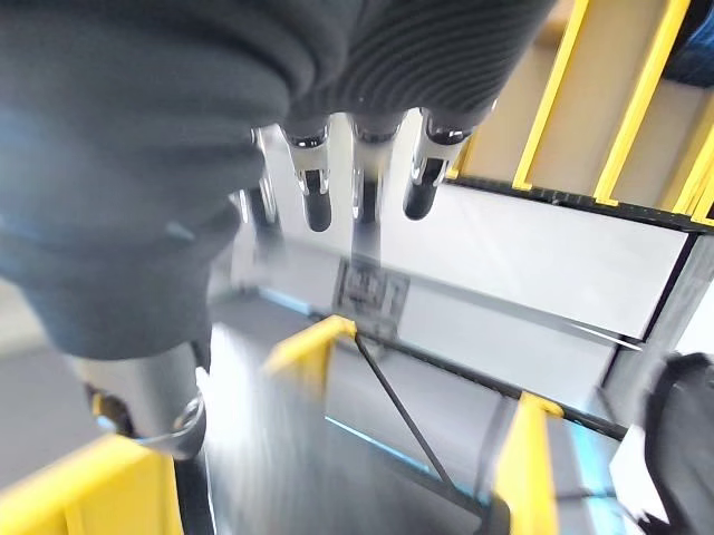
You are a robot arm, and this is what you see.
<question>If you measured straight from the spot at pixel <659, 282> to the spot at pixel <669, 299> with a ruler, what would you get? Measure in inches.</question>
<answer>3.4 inches</answer>
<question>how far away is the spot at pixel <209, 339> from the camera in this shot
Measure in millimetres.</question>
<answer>79 millimetres</answer>
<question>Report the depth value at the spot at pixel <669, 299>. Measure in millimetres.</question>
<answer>1518 millimetres</answer>
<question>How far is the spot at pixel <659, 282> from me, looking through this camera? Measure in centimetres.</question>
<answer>153.8 centimetres</answer>
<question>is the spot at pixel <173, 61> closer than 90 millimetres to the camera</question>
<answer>yes</answer>
